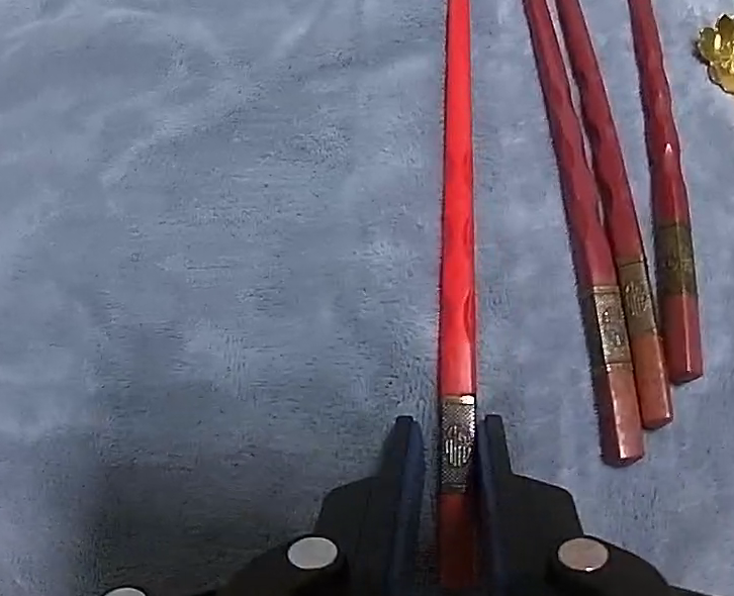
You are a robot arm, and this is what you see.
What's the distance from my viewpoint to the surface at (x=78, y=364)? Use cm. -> 12.8 centimetres
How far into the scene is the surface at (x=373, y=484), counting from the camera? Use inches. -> 3.7 inches
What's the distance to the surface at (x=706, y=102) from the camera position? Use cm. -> 15.9 centimetres
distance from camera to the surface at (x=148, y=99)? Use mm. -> 152 millimetres
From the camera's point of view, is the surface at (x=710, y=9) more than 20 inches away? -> no
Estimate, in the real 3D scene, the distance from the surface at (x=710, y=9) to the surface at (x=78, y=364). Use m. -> 0.221 metres
